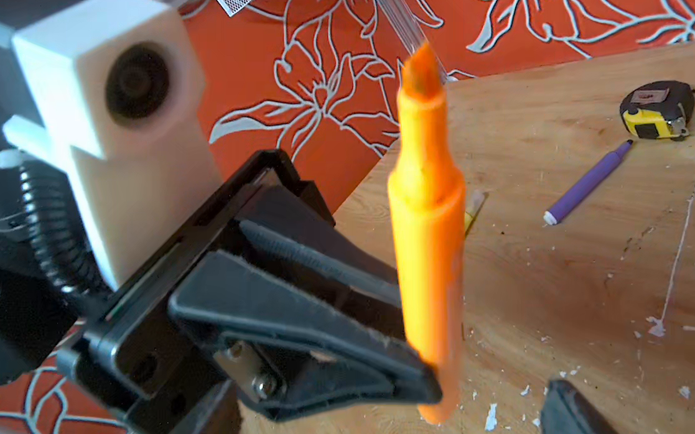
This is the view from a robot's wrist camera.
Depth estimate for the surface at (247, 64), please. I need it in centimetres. That's 73.3 cm.
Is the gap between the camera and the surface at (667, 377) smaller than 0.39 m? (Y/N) Y
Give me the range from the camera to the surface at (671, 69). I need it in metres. It's roughly 0.445 m from the lens.
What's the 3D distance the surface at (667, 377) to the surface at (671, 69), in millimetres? I get 360 mm.
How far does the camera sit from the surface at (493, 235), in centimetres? Roughly 47.2 cm from the viewpoint.
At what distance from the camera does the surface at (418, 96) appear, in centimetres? 6.2 cm or so.
